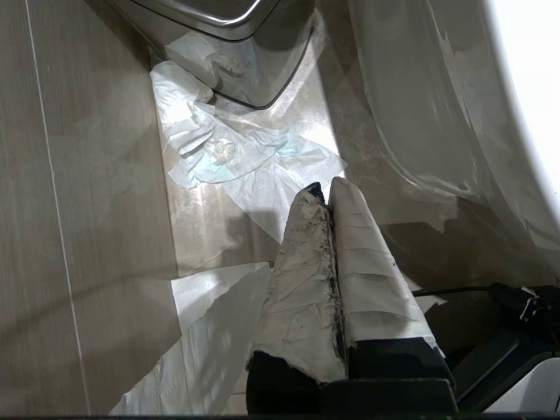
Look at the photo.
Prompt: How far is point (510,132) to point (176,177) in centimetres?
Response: It comes to 51.4cm.

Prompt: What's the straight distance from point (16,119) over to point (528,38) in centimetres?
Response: Just about 37.3cm.

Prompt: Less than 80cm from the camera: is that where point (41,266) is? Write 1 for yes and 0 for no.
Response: 1

